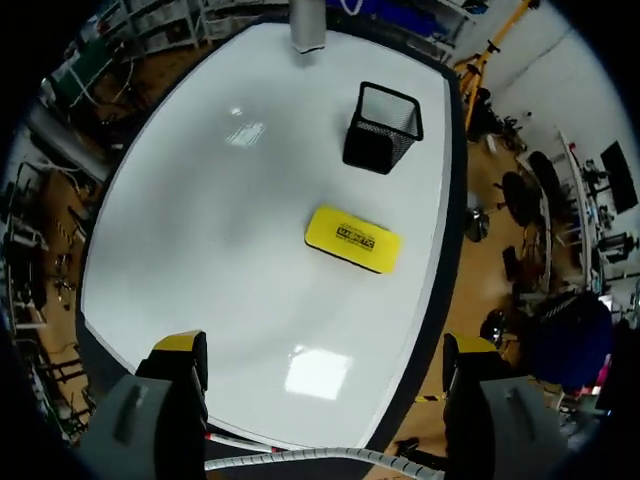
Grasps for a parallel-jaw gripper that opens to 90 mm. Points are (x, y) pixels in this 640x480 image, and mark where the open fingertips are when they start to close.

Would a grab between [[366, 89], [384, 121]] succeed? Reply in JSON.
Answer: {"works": true}

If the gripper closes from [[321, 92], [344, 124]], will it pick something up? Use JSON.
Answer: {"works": false, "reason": "finger_hits_object"}

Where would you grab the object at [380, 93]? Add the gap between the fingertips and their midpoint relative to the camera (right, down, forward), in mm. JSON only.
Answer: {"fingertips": [[345, 123], [415, 150]], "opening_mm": 90, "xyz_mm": [67, -129, 221]}

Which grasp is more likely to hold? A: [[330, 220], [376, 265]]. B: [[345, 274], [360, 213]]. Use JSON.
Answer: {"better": "B", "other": "too_narrow"}

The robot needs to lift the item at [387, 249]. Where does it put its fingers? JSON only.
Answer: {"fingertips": [[341, 269], [360, 216]]}

